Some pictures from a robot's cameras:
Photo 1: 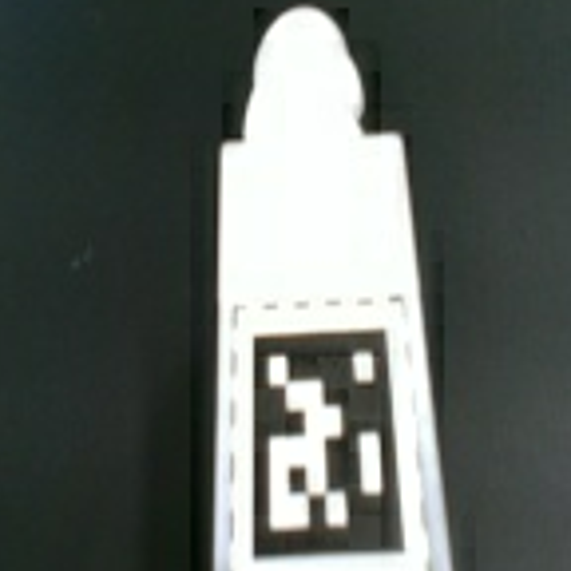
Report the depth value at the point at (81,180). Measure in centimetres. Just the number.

14.1

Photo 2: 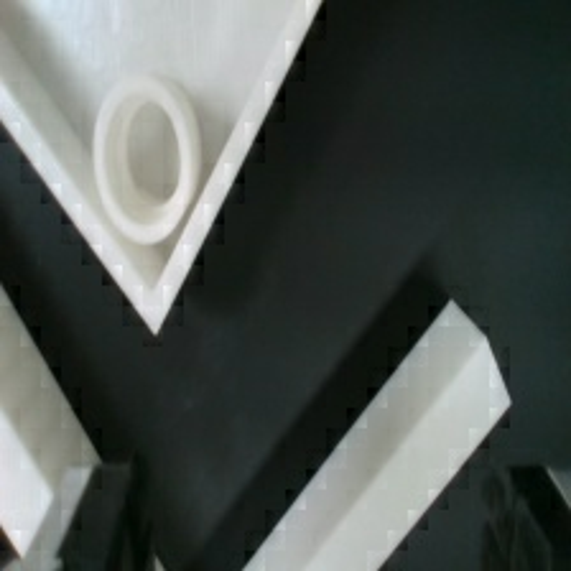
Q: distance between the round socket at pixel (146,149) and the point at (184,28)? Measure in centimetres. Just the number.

3.1

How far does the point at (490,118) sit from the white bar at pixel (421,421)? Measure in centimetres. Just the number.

7.7

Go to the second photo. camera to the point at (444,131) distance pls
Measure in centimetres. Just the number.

16.9

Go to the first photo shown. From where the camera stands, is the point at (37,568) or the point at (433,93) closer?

point at (37,568)

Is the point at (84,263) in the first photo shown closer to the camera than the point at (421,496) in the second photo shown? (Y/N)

Y

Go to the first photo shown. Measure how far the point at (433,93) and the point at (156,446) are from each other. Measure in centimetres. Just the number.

8.1

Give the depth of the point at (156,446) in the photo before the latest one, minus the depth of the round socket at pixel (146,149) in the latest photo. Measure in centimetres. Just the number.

-4.4

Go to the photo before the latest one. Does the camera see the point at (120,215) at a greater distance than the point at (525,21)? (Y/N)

N

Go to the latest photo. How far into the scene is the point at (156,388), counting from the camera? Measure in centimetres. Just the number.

18.3

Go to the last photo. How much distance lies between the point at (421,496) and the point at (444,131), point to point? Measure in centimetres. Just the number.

8.5

